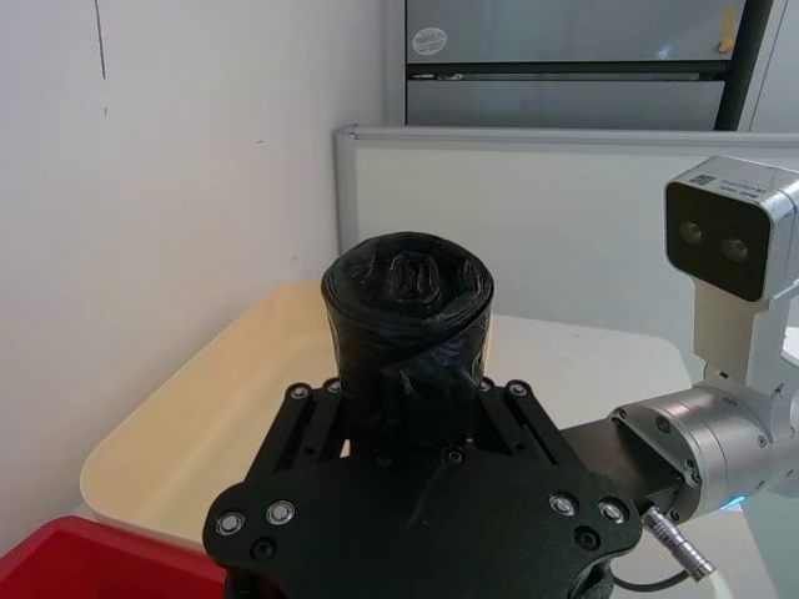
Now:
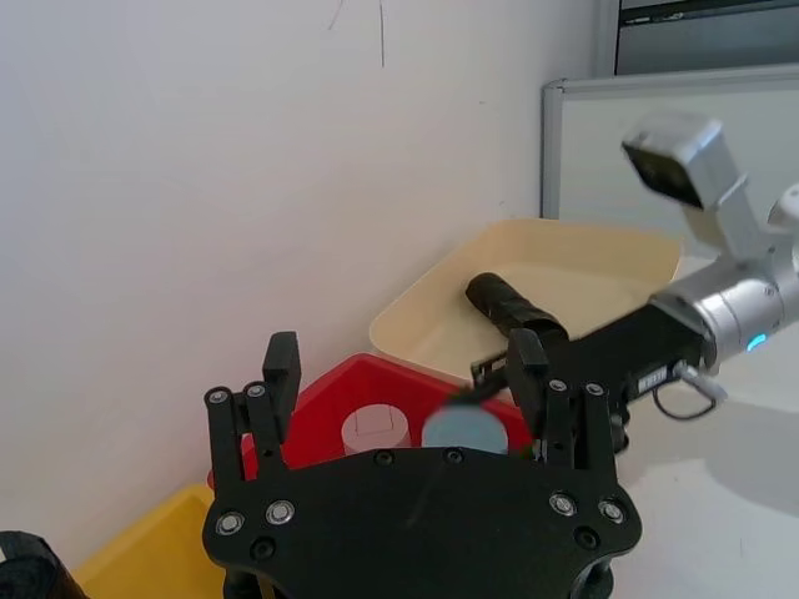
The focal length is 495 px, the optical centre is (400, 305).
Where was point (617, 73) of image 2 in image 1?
[408, 124]
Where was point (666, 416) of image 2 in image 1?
hidden
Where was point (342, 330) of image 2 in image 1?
[51, 461]
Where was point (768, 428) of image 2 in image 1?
hidden
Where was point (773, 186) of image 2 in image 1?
[558, 242]
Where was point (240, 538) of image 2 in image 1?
on the gripper
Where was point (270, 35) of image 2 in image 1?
out of view
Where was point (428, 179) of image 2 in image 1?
[190, 233]
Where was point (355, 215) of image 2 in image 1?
[64, 288]
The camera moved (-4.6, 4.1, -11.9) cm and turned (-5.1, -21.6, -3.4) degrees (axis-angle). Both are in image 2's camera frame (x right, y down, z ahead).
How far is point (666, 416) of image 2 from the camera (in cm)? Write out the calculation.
In image 1: hidden, so can't triangulate
Depth ≈ 44.2 cm
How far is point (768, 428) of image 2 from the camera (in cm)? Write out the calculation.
In image 1: hidden, so can't triangulate
Depth ≈ 41.8 cm
